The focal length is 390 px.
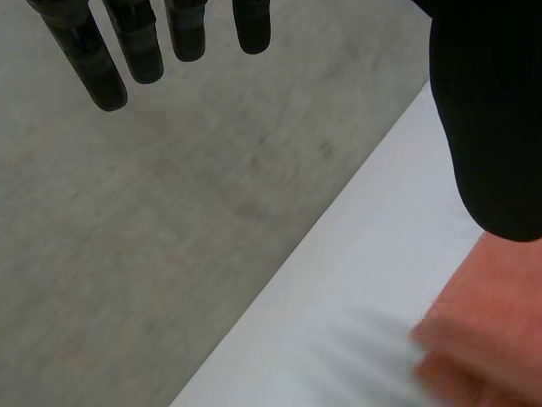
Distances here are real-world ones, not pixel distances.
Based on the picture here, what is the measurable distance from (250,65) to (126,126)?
23.8cm

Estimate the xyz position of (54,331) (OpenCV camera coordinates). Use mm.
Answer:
(-312, 185, 559)

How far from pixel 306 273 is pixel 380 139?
33.6 cm

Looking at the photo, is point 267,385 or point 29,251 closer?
point 267,385

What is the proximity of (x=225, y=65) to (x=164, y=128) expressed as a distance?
15.4cm

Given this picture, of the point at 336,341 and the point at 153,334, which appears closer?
the point at 336,341

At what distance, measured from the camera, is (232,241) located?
65.1cm

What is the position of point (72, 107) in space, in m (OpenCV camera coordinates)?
(-0.303, -0.147, 0.586)

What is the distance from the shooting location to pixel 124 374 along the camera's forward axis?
1.919 feet

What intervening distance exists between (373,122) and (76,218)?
1.795 ft

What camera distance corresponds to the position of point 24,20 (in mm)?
573

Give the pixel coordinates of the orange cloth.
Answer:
[512, 342]

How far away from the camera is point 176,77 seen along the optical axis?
0.639 metres

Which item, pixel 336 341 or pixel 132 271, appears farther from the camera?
pixel 132 271

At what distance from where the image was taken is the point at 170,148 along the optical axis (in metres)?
0.629

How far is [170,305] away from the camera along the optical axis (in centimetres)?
61.3

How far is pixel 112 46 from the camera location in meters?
0.608

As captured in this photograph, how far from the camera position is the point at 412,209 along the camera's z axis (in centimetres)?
44.7
